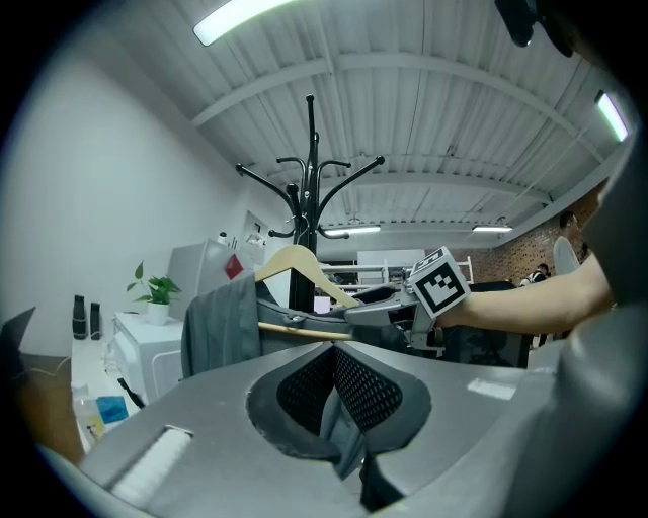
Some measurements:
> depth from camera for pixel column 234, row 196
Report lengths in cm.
About 162.8 cm.
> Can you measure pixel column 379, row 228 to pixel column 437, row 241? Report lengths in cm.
About 187.7 cm.
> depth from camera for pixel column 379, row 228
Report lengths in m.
About 2.653 m.
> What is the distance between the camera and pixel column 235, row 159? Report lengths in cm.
About 157.0 cm.
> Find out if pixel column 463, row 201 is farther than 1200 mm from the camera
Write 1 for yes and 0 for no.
1
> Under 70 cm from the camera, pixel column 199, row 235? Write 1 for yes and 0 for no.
0
